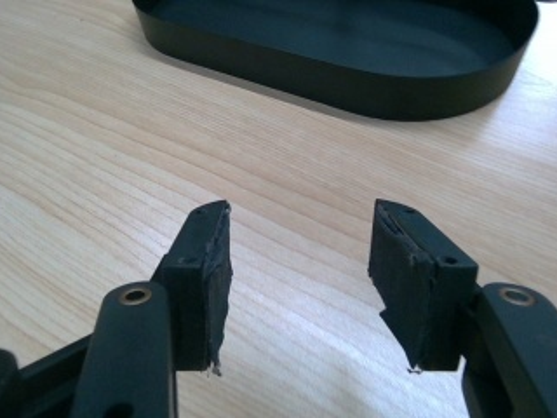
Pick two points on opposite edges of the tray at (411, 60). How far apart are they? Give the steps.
True size ≈ 21.4 cm
Opposite edges: (183, 60), (519, 60)
Size in the image = 519 − 183 = 336 px
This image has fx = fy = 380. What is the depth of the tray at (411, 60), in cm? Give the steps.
Depth = focal length × true size / size in the image = 380 × 21.4 / 336 = 24.2 cm
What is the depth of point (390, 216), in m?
0.093
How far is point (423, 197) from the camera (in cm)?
18.7
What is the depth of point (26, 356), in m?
0.153
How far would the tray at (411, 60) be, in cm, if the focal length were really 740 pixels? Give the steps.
Depth = focal length × true size / size in the image = 740 × 21.4 / 336 = 47.1 cm
